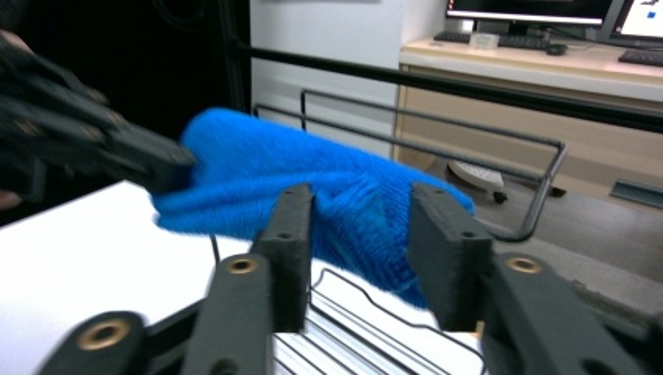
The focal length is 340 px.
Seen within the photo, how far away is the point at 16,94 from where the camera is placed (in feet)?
0.544

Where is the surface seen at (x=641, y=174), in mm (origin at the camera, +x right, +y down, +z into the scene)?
(986, -41, 1070)

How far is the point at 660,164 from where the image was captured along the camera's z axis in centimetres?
103.4

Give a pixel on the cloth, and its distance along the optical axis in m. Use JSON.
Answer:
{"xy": [352, 194], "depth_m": 0.118}

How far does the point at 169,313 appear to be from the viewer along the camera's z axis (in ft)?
1.316

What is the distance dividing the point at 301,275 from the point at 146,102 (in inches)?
64.22

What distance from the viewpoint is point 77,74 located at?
1.231 meters

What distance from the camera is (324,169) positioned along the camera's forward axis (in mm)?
149

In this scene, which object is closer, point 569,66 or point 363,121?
point 569,66

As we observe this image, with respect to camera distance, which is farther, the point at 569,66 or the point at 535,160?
the point at 535,160

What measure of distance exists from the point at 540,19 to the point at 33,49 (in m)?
1.858

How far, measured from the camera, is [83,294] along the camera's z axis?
16.61 inches

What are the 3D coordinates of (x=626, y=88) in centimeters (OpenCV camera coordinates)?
(85.0, -28.5, 97.1)

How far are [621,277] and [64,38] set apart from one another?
2209 millimetres

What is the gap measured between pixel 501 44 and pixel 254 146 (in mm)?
1480

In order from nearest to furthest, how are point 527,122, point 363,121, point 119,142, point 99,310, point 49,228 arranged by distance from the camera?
1. point 119,142
2. point 99,310
3. point 49,228
4. point 527,122
5. point 363,121

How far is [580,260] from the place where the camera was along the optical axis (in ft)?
4.489

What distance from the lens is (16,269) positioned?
0.458 meters
